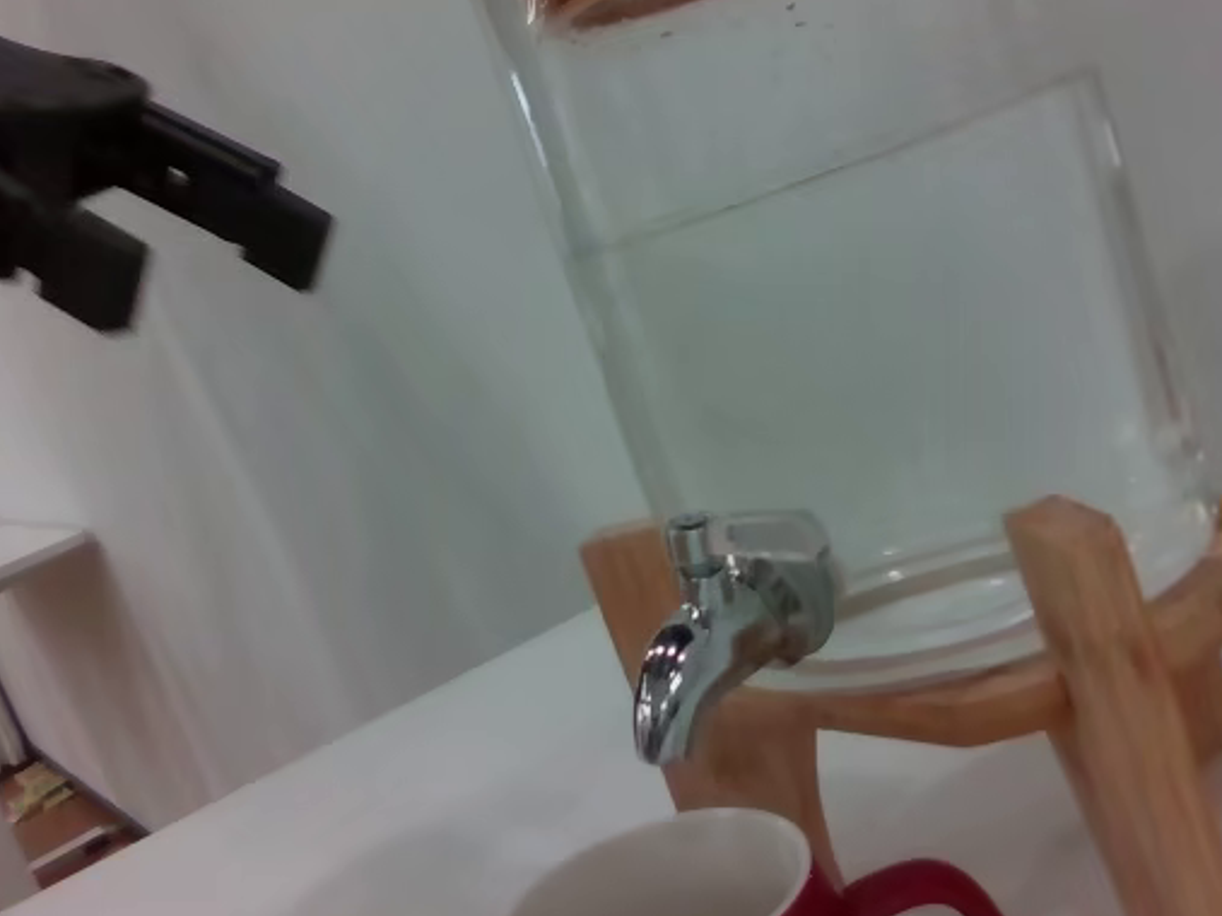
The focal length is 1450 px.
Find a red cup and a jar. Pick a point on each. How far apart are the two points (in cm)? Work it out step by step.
Red cup: at (702, 912), depth ~ 39.6 cm
Jar: at (803, 85), depth ~ 35.2 cm
Gap in the image plane ~ 21.4 cm
Depth gap = 39.6 - 35.2 = 4.4 cm
Total distance = sqrt(gap in the image plane**2 + depth gap**2) = sqrt(21.4**2 + 4.4**2) = 21.8 cm
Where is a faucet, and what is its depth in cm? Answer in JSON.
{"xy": [760, 582], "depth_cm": 37.9}
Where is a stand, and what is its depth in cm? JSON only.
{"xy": [1129, 700], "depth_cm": 34.2}
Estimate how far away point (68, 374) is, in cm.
171.2
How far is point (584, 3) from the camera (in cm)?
35.8
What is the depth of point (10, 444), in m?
2.083
